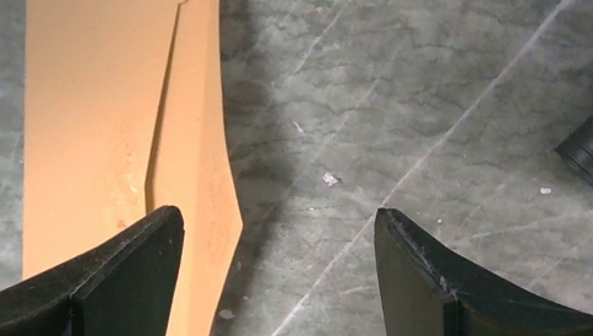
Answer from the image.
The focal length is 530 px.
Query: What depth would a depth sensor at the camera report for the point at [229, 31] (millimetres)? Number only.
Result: 265
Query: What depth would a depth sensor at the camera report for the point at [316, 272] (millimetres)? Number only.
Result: 273
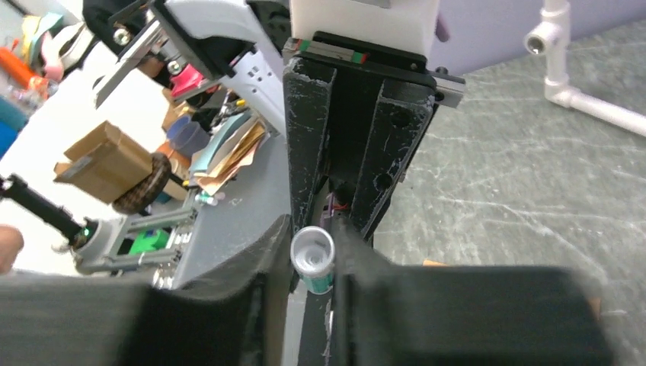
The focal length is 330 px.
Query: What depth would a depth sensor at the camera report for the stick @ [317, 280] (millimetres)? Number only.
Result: 142
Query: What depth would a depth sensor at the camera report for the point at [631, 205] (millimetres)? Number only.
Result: 438
